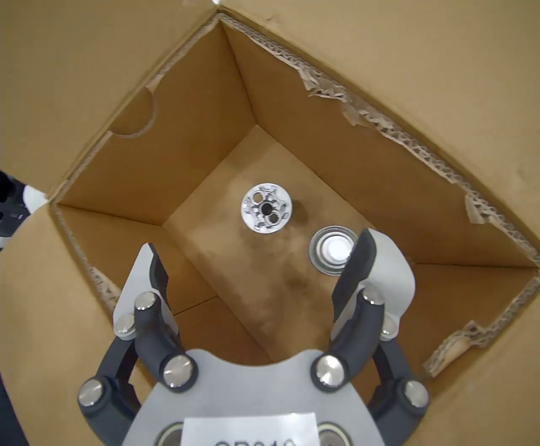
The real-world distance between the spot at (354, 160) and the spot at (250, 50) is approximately thirteen centimetres.
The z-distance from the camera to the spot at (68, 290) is fifteen centimetres.
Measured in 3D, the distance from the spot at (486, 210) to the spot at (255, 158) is twenty-six centimetres.
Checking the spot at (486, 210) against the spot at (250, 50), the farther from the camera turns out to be the spot at (250, 50).
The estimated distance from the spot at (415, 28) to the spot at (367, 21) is three centimetres.
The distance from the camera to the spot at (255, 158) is thirty-one centimetres.
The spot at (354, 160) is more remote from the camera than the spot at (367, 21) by six centimetres.
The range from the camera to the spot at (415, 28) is twelve centimetres.
